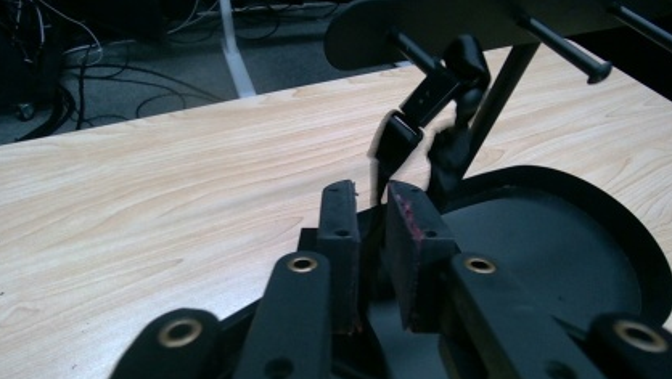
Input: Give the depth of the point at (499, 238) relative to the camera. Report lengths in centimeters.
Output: Roughly 29.6 cm from the viewpoint.
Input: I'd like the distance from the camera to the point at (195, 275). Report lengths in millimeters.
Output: It's roughly 255 mm from the lens.
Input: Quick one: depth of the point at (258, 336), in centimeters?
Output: Roughly 5.3 cm from the viewpoint.
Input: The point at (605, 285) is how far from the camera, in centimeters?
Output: Around 27.7 cm.
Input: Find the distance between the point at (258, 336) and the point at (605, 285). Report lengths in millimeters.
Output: ~324 mm
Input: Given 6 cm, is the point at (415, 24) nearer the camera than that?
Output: No.
